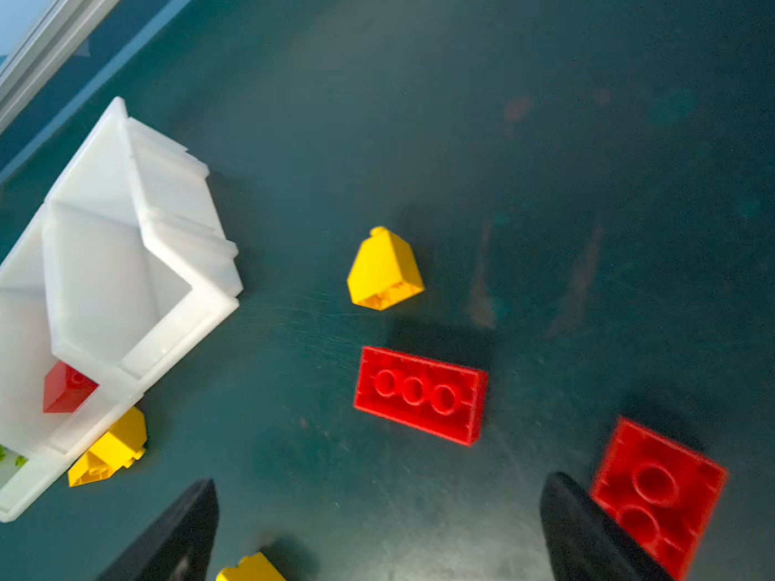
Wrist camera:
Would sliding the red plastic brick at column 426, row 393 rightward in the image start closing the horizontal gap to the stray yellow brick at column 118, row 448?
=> No.
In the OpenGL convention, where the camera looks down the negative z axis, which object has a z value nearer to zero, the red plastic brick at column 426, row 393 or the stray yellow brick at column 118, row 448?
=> The red plastic brick.
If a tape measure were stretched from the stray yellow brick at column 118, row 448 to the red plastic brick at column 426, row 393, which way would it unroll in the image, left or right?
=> Right.
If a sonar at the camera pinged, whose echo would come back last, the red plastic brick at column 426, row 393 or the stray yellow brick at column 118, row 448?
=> The stray yellow brick.
